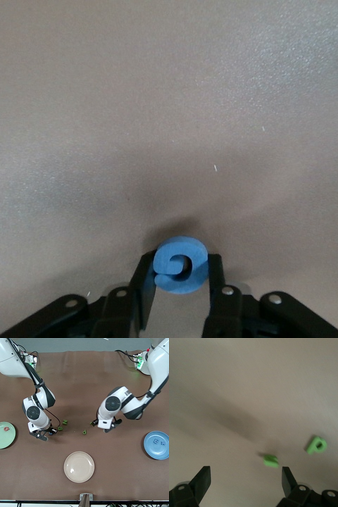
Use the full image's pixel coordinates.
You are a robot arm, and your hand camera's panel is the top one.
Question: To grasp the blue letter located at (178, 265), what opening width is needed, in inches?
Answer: 1.2 inches

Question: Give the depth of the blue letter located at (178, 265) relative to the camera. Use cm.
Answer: 14.9 centimeters

